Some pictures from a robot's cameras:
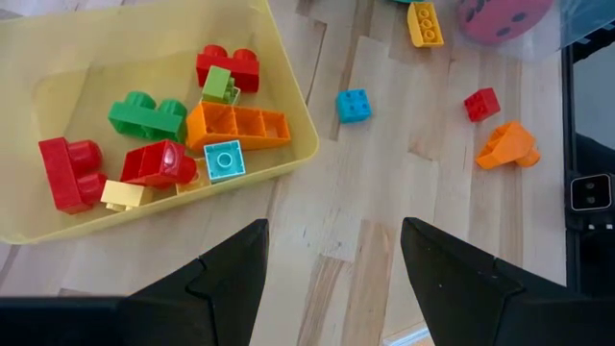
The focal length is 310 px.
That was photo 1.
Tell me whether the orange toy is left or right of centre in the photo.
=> Right.
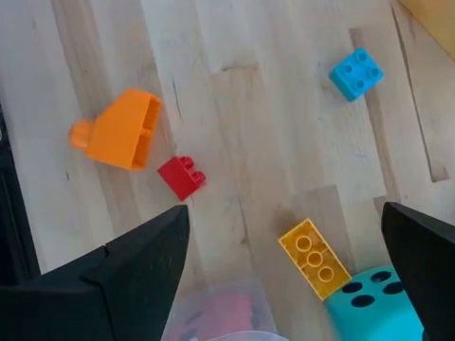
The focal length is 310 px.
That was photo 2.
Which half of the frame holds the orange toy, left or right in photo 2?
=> Left.
